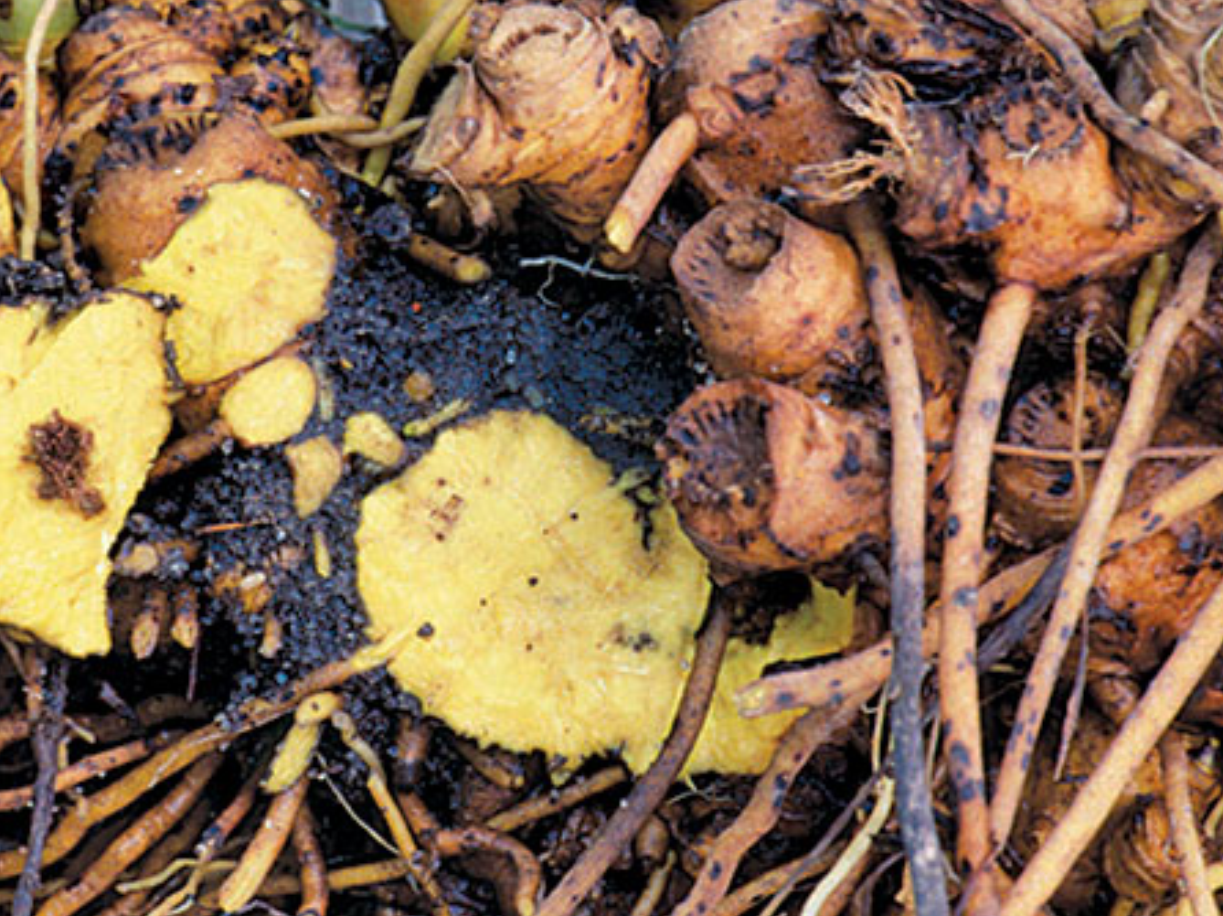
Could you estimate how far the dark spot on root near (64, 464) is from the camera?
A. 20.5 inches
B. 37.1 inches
A
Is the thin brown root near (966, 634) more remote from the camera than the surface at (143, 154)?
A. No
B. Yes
A
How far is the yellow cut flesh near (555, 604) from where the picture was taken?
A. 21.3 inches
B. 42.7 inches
A
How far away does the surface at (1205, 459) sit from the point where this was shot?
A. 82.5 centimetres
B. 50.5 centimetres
B
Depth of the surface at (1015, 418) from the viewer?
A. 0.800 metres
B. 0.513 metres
B
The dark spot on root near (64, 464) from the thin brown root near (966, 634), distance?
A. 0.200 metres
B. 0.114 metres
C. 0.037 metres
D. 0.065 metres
A
